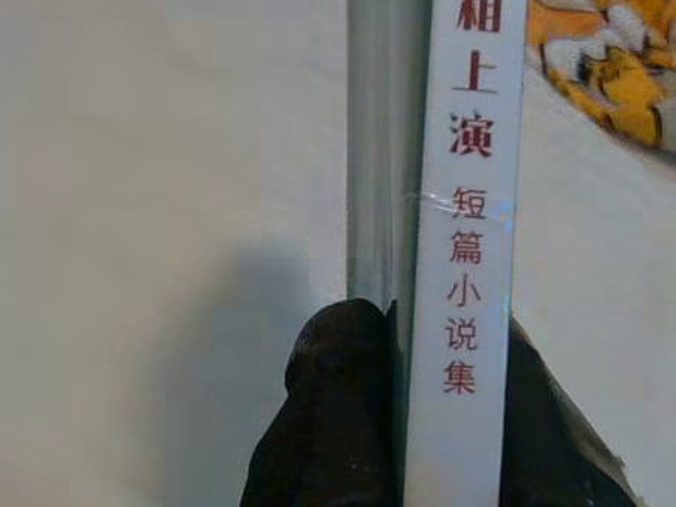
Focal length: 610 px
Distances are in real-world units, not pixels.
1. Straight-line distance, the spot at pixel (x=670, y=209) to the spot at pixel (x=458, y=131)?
roughly 51.7 cm
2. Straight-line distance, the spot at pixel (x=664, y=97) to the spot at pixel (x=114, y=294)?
roughly 52.1 cm
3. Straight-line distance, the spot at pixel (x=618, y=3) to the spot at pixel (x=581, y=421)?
roughly 83.3 cm
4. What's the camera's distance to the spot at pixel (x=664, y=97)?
It's 56.4 cm away.
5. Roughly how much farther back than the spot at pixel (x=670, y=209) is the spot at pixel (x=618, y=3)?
Roughly 25.7 cm farther from the camera.
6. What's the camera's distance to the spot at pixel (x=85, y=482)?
22.4 cm, roughly.
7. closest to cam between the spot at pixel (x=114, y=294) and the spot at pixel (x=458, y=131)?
That's the spot at pixel (x=458, y=131).
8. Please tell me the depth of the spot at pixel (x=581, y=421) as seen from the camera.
6.9 cm, roughly.
